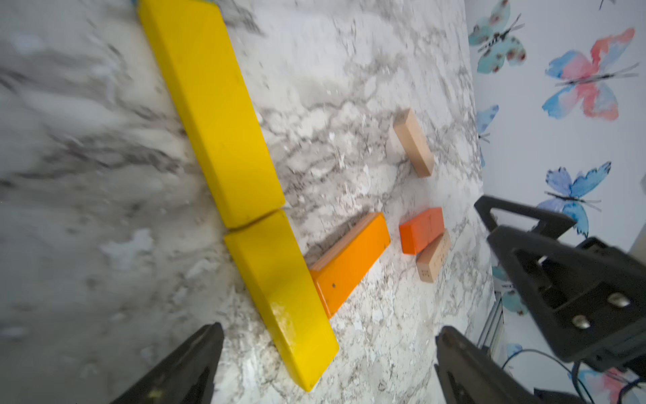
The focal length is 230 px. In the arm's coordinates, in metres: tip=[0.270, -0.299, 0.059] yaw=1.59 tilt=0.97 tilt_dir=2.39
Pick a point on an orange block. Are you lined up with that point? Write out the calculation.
Orange block: pixel (337, 272)
Where the gripper would land if it went straight down: (282, 317)
Gap right in the picture ≈ 0.042 m
Gap up in the picture ≈ 0.018 m
Picture right, in the arm's axes = (cos(yaw), sin(yaw)) = (cos(1.59), sin(1.59)) = (-0.019, 1.000)
Picture up, in the arm's axes = (-sin(yaw), cos(yaw)) = (-1.000, -0.019)
Move = gap right × picture right + gap up × picture up = 0.042 × (-0.019, 1.000) + 0.018 × (-1.000, -0.019) = (-0.019, 0.042) m
Target = tip + move = (0.270, -0.299) + (-0.019, 0.042) = (0.251, -0.257) m
Distance to move = √((-0.019)² + 0.042²) = 0.046 m
Lined up (within 0.02 m)? 0.046 ≥ 0.02, so no
